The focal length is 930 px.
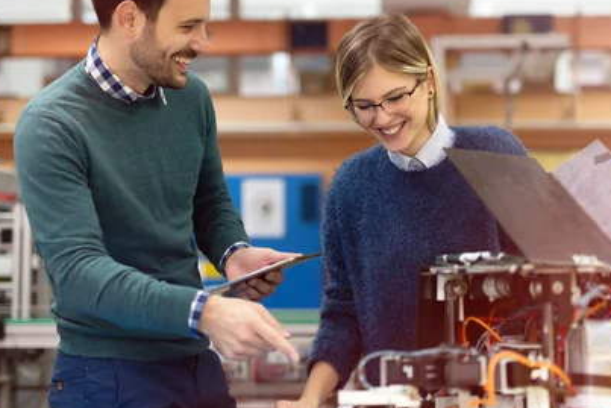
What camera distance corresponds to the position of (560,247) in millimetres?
1117

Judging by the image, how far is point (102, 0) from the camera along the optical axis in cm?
167

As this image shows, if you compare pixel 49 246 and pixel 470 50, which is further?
pixel 470 50

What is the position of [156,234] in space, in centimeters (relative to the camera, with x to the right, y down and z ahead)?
(-26, 5, 166)

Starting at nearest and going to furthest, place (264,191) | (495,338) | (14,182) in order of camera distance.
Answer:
(495,338) < (14,182) < (264,191)

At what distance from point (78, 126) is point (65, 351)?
41cm

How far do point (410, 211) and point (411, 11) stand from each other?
5458 millimetres

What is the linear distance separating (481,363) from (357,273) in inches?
24.3

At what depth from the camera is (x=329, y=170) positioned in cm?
685

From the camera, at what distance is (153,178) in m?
1.69

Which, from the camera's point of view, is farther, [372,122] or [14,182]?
[14,182]

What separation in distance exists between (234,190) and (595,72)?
260 cm

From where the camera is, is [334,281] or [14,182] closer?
[334,281]

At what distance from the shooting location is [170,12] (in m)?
1.64

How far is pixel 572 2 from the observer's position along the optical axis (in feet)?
23.5

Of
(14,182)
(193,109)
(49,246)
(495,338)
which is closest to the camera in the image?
(495,338)

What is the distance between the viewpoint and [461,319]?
4.15ft

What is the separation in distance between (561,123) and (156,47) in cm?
498

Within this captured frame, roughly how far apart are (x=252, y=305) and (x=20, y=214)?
371cm

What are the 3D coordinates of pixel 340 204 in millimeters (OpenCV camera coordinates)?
(65, 0, 1736)

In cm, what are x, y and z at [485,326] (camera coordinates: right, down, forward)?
(24, 16, 123)

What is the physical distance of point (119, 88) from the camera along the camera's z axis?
1681 millimetres

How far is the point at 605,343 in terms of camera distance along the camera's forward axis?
108 centimetres
